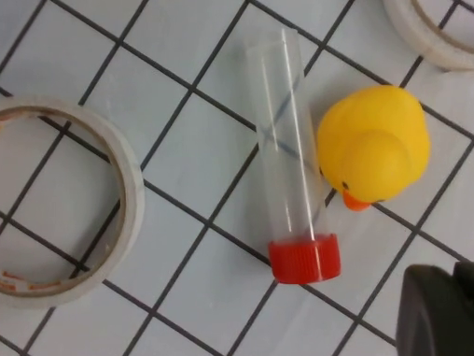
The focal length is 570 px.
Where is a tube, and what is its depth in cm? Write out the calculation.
Location: (287, 167)
Edge pixels: (268, 32), (308, 283)
Size in the image = √((308 − 268)² + (283 − 32)²) = 254 px
Physical size ≈ 11.1 cm
Depth = focal length × physical size / size in the image = 570 × 11.1 / 254 = 24.9 cm
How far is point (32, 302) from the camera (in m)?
0.239
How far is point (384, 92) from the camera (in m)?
0.229
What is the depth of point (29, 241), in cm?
25.7
